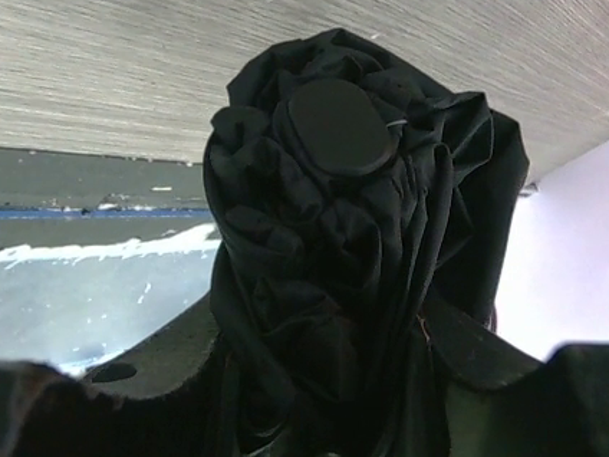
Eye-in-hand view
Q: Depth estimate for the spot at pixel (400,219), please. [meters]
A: Roughly 0.097m
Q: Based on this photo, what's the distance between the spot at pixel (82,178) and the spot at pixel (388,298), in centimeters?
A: Roughly 25.0cm
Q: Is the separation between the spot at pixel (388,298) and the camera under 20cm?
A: Yep
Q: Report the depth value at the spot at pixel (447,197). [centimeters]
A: Roughly 10.5cm
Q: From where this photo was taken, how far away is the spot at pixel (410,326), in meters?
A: Roughly 0.093m
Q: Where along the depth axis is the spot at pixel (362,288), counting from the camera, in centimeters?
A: Roughly 9.5cm
